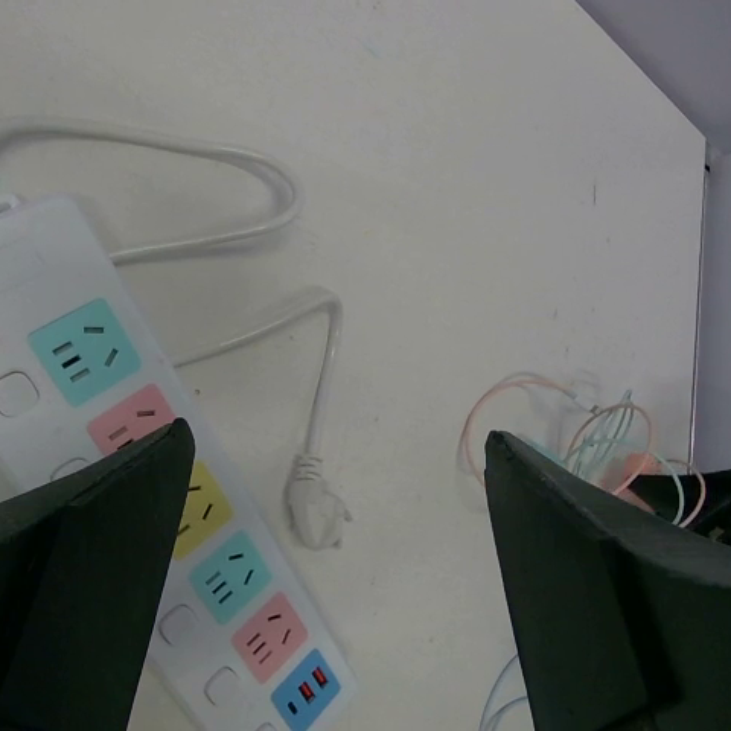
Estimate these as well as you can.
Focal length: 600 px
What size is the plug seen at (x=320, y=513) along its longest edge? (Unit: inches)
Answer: I'd say 1.9 inches.
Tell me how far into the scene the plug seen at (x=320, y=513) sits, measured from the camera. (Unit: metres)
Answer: 0.329 metres from the camera.
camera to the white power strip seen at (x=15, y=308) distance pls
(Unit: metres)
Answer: Its depth is about 0.225 metres.
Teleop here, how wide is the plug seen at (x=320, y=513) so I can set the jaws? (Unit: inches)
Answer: My estimate is 1.0 inches.
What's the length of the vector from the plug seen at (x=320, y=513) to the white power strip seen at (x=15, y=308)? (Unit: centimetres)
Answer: Roughly 18.2 centimetres in a straight line.
